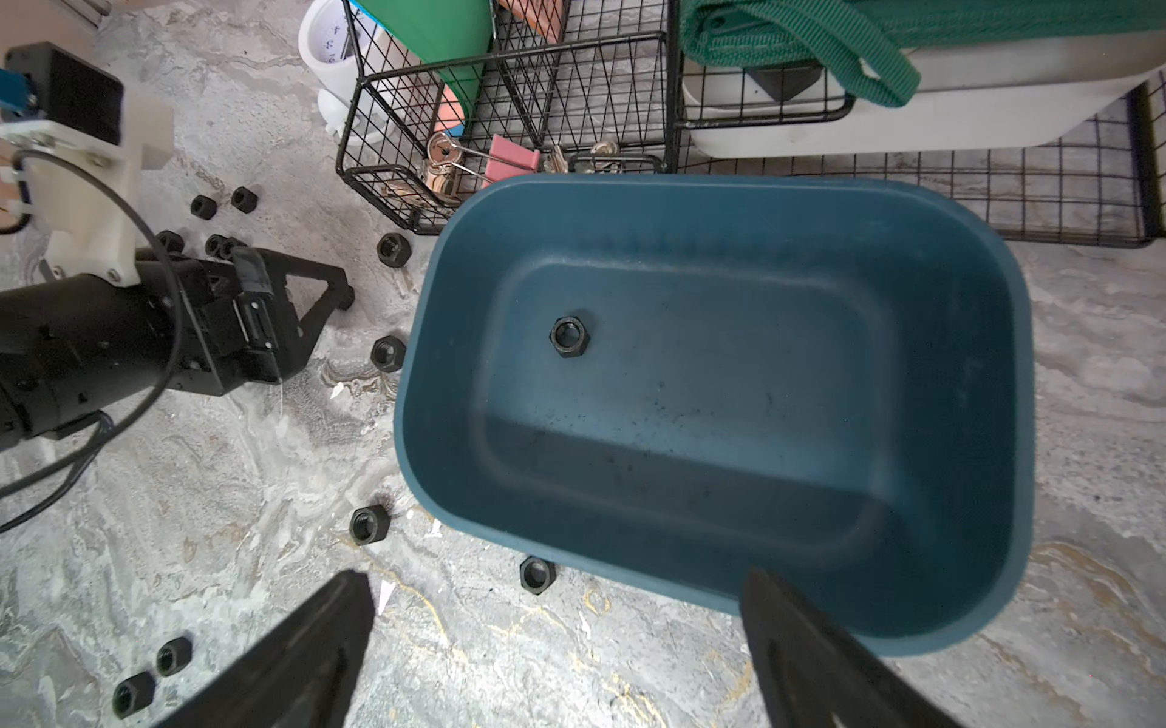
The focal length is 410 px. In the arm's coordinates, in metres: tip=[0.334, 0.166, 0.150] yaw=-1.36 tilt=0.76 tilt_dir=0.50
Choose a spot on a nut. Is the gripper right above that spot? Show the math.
Nut: at (568, 335)
Where the gripper would land: (628, 527)
Gap right in the image ≈ -0.034 m
Gap up in the image ≈ 0.103 m
Image right, in the arm's axes = (cos(yaw), sin(yaw)) = (cos(-1.36), sin(-1.36)) = (0.209, -0.978)
Image up, in the arm's axes = (-sin(yaw), cos(yaw)) = (0.978, 0.209)
Move = gap right × image right + gap up × image up = -0.034 × (0.209, -0.978) + 0.103 × (0.978, 0.209) = (0.094, 0.055) m
Goal = tip + move = (0.334, 0.166) + (0.094, 0.055) = (0.428, 0.221) m
Distance to move = √(0.094² + 0.055²) = 0.109 m
Lined up (within 0.02 m)? 0.109 ≥ 0.02, so no
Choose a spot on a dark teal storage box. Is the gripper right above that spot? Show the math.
Dark teal storage box: at (787, 418)
Where the gripper would land: (628, 527)
Gap right in the image ≈ 0.084 m
Gap up in the image ≈ 0.053 m
Image right, in the arm's axes = (cos(yaw), sin(yaw)) = (cos(-1.36), sin(-1.36)) = (0.209, -0.978)
Image up, in the arm's axes = (-sin(yaw), cos(yaw)) = (0.978, 0.209)
Move = gap right × image right + gap up × image up = 0.084 × (0.209, -0.978) + 0.053 × (0.978, 0.209) = (0.069, -0.071) m
Goal = tip + move = (0.334, 0.166) + (0.069, -0.071) = (0.403, 0.095) m
Distance to move = √(0.069² + (-0.071)²) = 0.099 m
Lined up (within 0.02 m)? 0.099 ≥ 0.02, so no
